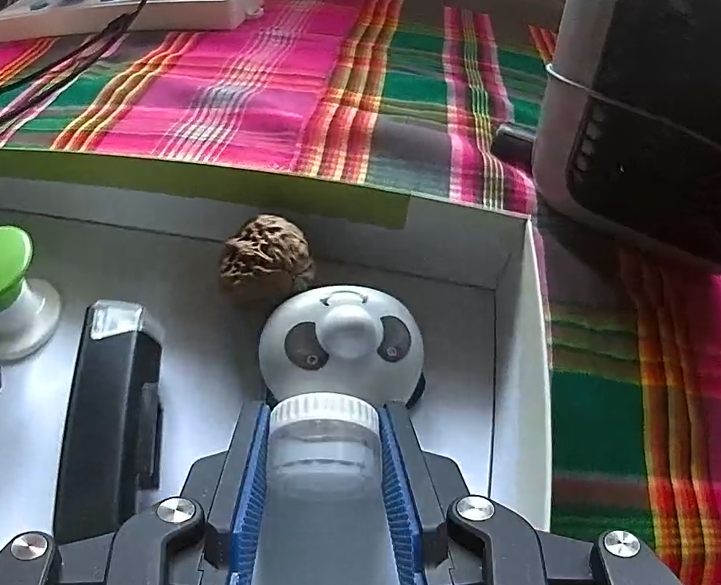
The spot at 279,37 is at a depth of 299 millimeters.
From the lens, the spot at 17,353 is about 130 millimeters away.
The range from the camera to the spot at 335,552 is 110 millimeters.
